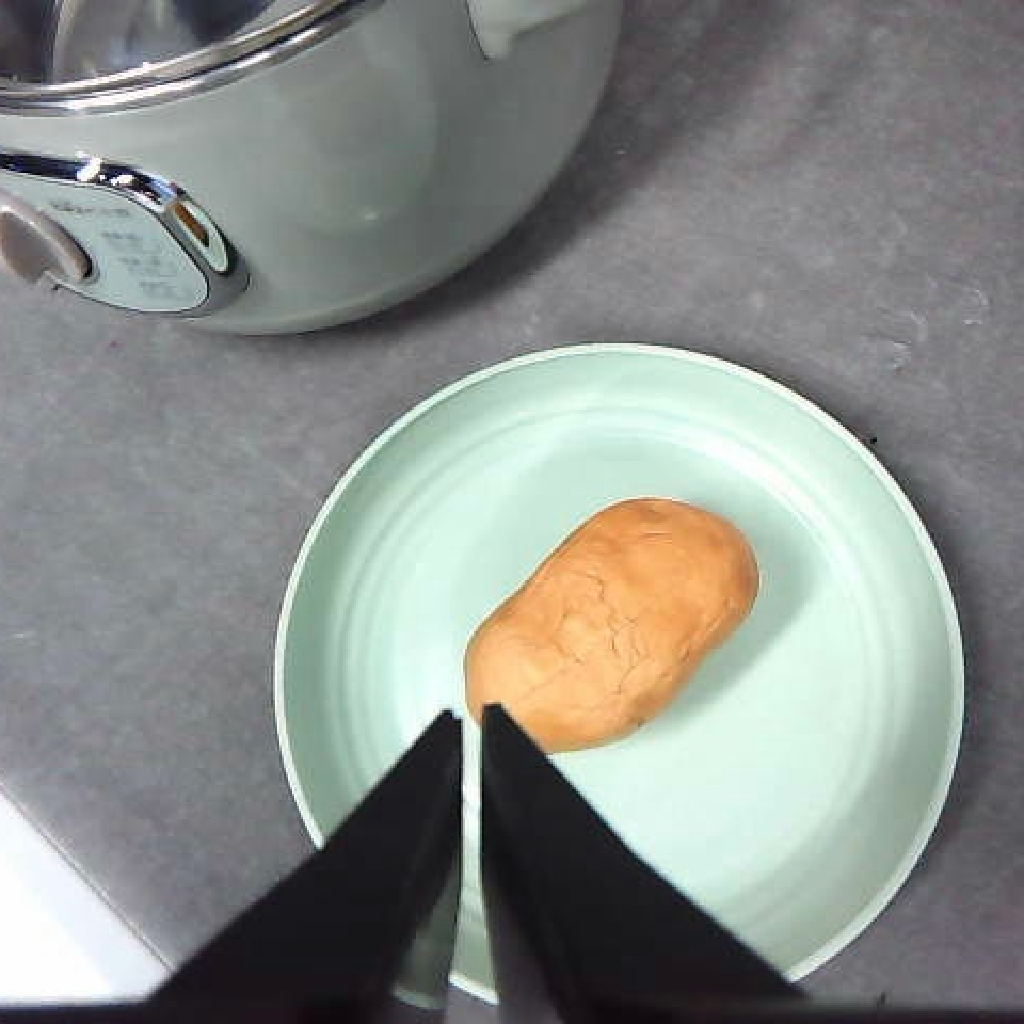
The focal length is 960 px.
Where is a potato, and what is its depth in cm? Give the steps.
Location: (647, 587)
Edges: (544, 561), (675, 692)
Size in the image = √((675 - 544)² + (692 - 561)²) = 185 px
True size ≈ 5.0 cm
Distance from the camera = focal length · true size / size in the image = 960 · 5.0 / 185 = 25.9 cm
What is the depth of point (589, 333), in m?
0.349
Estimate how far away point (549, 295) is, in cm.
35.7
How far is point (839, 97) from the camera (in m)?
0.358
